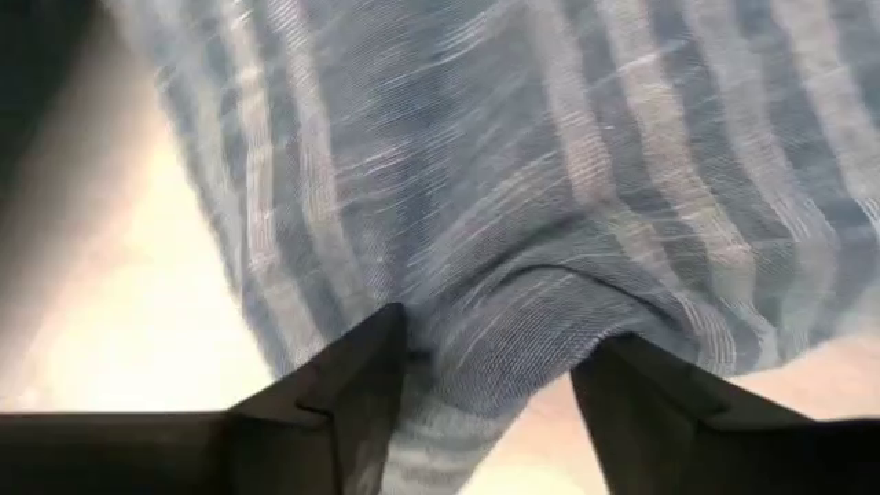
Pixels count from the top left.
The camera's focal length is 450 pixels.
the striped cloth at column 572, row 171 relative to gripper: right by 1.7 centimetres / up by 3.8 centimetres / forward by 0.1 centimetres
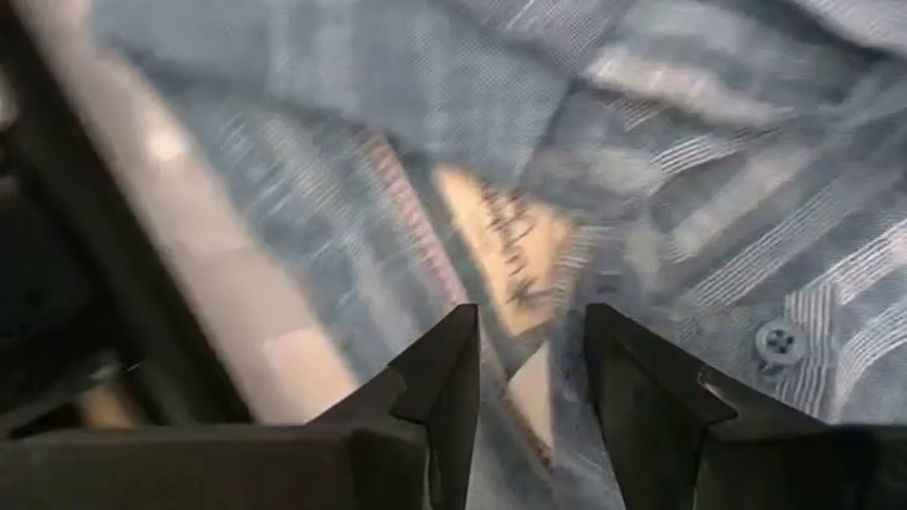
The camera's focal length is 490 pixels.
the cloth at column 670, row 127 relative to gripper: right by 2.8 centimetres / up by 4.4 centimetres / forward by 0.5 centimetres
